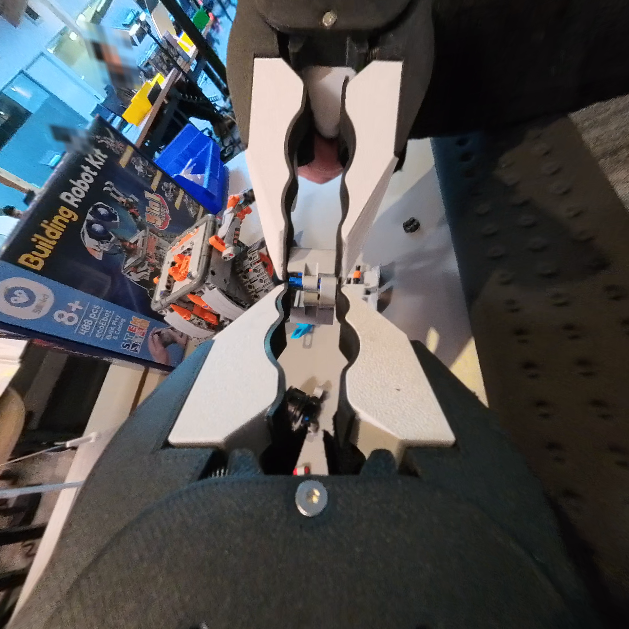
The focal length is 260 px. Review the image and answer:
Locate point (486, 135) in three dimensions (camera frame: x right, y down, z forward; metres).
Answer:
(0.154, -0.161, 0.236)

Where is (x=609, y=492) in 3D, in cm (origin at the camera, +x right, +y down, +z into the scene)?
(14.2, 8.5, 12.7)

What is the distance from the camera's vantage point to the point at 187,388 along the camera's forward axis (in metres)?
0.076

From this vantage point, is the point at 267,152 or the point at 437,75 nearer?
the point at 267,152

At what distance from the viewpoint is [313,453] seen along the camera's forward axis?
23.9 cm

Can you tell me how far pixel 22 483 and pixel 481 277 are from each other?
4.066m

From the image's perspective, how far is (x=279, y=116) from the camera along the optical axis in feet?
0.407

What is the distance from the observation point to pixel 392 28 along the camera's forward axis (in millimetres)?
117

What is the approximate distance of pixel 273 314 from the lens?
0.107 metres

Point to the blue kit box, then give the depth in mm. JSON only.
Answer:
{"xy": [92, 218], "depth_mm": 346}

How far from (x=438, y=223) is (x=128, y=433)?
28.2 cm

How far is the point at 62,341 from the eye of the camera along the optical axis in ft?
0.983

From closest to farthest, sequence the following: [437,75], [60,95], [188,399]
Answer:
[188,399], [437,75], [60,95]

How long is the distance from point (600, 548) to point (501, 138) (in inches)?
11.37

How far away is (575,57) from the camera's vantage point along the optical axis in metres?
0.170

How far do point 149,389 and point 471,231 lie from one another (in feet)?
1.639

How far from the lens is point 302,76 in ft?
0.453

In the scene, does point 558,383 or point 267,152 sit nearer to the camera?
point 267,152
